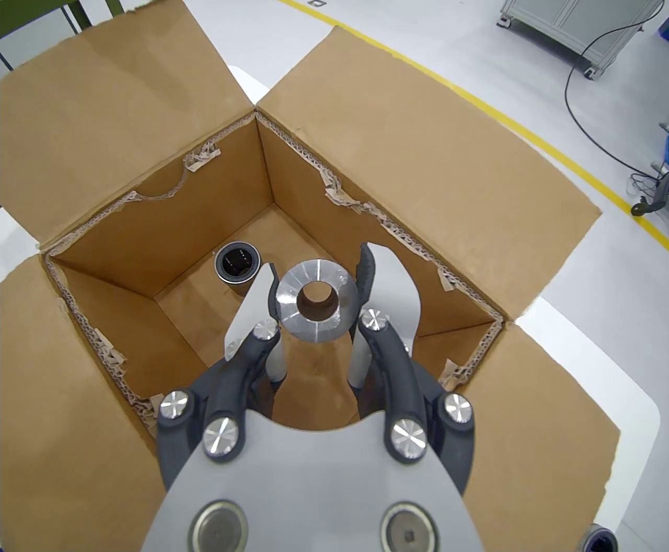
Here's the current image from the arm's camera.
The camera's distance to the point at column 524, row 250 is greater than its distance to the point at column 473, row 489 by 1.7 in.
From the camera's viewpoint, the farther of the point at column 156, row 323 and the point at column 440, row 92 is the point at column 156, row 323.
The distance from the camera to the point at column 182, row 13 is 8.1 in.
The z-distance from the camera to the point at column 327, row 428 is 11.2 in.
